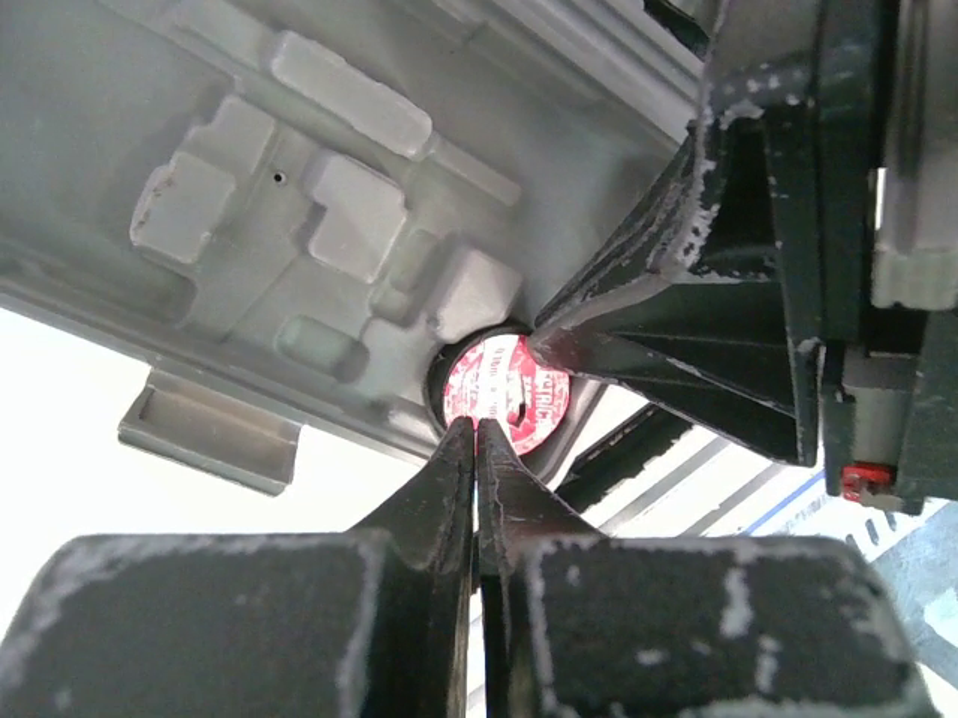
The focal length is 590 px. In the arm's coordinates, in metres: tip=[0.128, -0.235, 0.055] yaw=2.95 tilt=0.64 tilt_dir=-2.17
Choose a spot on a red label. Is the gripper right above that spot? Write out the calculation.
Red label: pixel (497, 382)
Where the gripper would land: (450, 397)
Offset right in the image ≈ 0.015 m
Offset up in the image ≈ 0.003 m
Image right, in the arm's axes = (cos(yaw), sin(yaw)) = (cos(2.95), sin(2.95)) = (-0.982, 0.190)
Image up, in the arm's axes = (-sin(yaw), cos(yaw)) = (-0.190, -0.982)
Move = offset right * image right + offset up * image up = 0.015 * (-0.982, 0.190) + 0.003 * (-0.190, -0.982) = (-0.015, 0.000) m
New position = tip + move = (0.128, -0.235) + (-0.015, 0.000) = (0.113, -0.235) m
Length of the move = sqrt((-0.015)^2 + 0.000^2) = 0.015 m
Lined up (within 0.02 m)? 0.015 < 0.02, so yes
